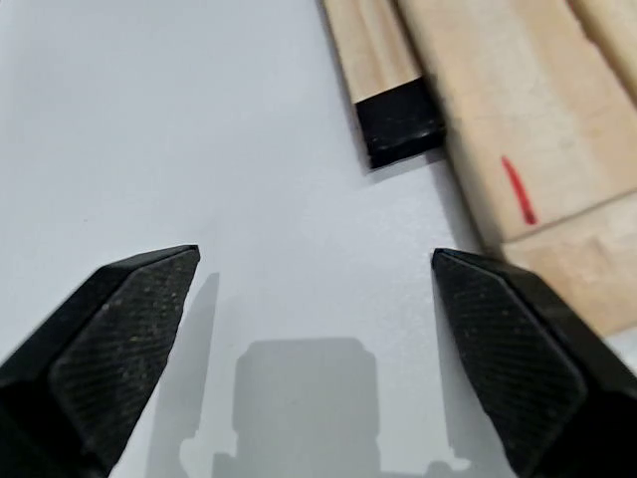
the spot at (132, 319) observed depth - 0.067 meters
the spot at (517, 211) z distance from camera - 0.082 meters
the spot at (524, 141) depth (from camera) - 0.086 meters
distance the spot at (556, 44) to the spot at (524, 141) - 0.035 meters
